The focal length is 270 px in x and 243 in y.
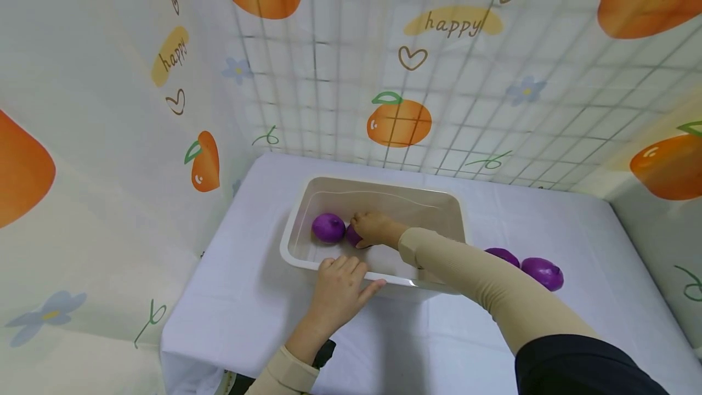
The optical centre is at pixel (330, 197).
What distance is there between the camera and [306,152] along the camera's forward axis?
852 mm

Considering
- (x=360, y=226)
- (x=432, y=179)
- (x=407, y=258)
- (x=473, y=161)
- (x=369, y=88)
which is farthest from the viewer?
(x=432, y=179)

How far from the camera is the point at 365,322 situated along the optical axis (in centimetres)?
54.1

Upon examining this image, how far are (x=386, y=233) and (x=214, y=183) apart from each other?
1.502 feet

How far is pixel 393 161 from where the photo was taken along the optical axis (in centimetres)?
79.4

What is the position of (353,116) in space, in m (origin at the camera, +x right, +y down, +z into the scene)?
(0.059, -0.229, 0.688)

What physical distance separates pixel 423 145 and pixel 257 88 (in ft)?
1.489

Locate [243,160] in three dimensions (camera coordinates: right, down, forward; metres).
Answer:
(-0.279, -0.135, 0.869)

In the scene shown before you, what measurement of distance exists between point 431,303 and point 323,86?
1.909ft

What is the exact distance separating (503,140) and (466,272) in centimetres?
48.3

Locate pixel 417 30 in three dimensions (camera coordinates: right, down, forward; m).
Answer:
(0.156, -0.335, 0.490)

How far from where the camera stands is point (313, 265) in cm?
46.0

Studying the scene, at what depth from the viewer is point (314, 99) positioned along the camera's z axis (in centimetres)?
67.0

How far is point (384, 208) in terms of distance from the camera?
612 millimetres

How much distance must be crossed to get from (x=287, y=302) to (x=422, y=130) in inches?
21.49

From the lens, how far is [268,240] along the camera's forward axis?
0.662m

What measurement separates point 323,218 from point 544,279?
0.472 meters

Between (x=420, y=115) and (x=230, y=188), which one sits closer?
(x=420, y=115)

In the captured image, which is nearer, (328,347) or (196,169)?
(328,347)

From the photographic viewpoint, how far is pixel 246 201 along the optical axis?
74.1 cm

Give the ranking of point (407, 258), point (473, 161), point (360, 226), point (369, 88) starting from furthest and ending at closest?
point (473, 161)
point (369, 88)
point (360, 226)
point (407, 258)

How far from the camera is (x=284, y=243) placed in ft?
1.543

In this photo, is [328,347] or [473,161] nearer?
[328,347]
